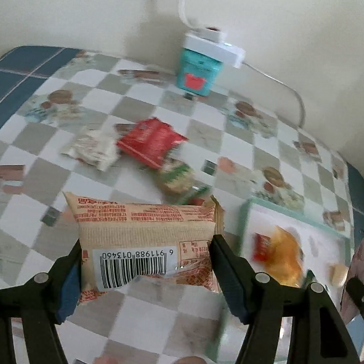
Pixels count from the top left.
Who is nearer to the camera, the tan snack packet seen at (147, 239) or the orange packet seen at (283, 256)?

tan snack packet

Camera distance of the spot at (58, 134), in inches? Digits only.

10.7

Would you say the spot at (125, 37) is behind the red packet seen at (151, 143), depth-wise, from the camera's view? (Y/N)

Y

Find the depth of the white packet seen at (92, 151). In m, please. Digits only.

0.256

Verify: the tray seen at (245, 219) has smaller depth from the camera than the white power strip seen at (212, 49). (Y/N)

Y

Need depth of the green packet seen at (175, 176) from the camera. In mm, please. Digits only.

270

